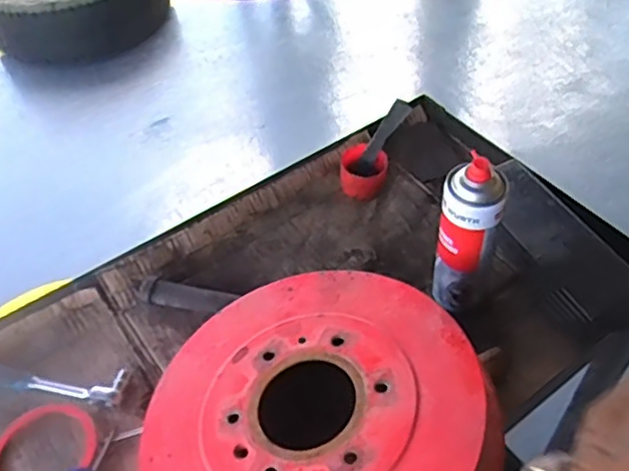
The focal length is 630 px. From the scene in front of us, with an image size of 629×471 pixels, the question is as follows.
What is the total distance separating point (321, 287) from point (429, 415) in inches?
7.33

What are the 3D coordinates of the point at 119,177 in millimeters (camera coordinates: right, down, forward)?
(-647, -192, 2145)

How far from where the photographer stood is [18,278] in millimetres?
1925

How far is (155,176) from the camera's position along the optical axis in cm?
213.4

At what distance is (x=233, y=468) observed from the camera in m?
0.552

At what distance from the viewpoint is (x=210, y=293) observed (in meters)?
0.780

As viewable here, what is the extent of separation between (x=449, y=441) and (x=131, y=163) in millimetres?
1859

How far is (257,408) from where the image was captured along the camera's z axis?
586 mm

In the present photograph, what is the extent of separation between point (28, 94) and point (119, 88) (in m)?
0.328

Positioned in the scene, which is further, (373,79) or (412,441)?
(373,79)

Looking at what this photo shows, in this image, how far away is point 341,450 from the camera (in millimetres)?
537

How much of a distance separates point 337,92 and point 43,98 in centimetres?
110.7

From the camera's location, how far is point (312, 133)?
7.428 feet

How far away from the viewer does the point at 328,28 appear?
9.106ft

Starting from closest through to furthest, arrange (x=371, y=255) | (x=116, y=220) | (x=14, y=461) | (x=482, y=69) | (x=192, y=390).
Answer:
(x=192, y=390) < (x=14, y=461) < (x=371, y=255) < (x=116, y=220) < (x=482, y=69)

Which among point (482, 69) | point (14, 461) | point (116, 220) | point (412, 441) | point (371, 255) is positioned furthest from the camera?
point (482, 69)

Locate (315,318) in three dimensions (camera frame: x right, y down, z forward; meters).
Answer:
(0.001, 0.083, 0.637)

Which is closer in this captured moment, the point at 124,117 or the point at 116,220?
the point at 116,220

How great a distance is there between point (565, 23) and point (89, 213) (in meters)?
1.903

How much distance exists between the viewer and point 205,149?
2222 millimetres

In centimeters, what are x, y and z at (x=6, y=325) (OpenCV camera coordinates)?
(-36.8, 10.7, 77.7)

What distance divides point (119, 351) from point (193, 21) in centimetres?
210.0

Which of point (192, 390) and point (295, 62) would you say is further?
point (295, 62)
